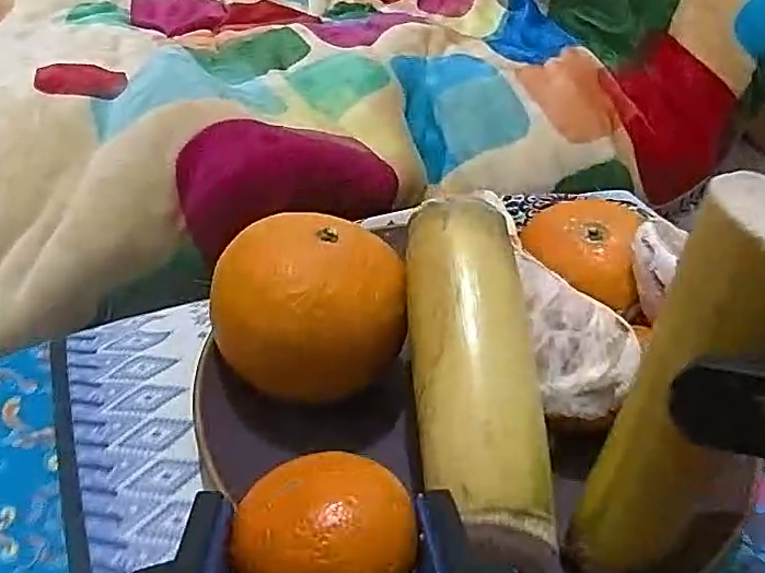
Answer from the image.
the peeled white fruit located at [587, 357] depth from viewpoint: 7.7 in.
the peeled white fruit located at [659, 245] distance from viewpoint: 8.0 in.
